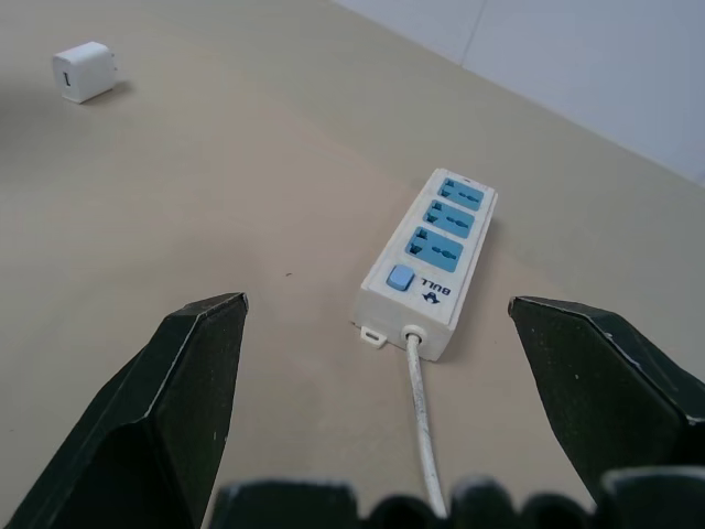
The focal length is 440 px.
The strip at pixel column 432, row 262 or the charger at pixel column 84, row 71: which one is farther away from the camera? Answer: the charger
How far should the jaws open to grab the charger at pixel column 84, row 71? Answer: ~1.9 inches
